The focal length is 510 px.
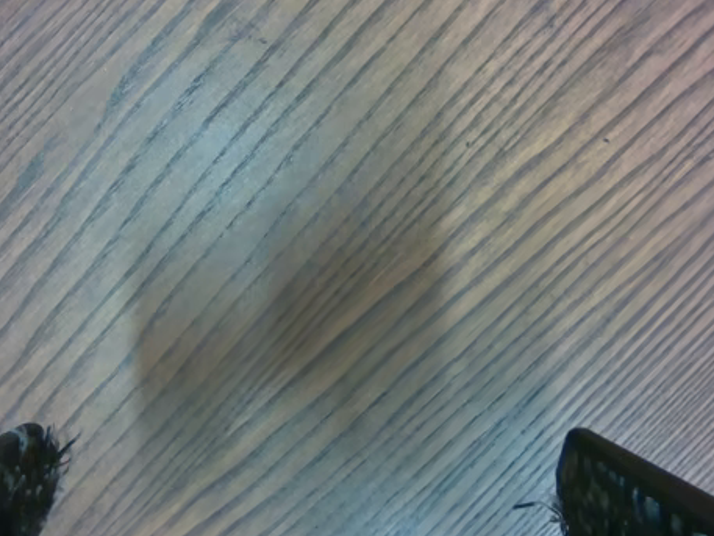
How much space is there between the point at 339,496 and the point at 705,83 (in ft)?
0.68

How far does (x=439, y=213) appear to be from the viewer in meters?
0.19

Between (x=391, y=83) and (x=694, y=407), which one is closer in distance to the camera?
(x=391, y=83)

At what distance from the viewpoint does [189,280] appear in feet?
0.59

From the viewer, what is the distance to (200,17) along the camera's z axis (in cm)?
17.4

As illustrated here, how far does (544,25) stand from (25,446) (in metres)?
0.20

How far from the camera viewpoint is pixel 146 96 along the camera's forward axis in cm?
17.4

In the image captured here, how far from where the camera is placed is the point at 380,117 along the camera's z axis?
18.4 cm

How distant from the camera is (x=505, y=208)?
0.632ft

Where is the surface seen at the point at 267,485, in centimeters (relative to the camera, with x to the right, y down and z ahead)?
(-3.4, 8.3, 19.0)

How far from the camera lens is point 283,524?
19.2 cm

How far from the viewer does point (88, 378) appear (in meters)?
0.18

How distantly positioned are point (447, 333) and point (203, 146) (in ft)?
0.37

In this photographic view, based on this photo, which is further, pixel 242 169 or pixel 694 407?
pixel 694 407

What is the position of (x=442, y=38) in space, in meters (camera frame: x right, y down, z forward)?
(0.031, -0.083, 0.185)

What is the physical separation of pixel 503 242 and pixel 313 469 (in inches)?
4.39

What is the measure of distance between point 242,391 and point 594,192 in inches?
5.93

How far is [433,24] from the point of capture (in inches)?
7.25

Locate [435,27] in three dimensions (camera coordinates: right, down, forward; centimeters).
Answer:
(2.8, -8.7, 18.4)

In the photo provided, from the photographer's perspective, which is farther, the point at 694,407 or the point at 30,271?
the point at 694,407

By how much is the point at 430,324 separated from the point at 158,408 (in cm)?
10.6
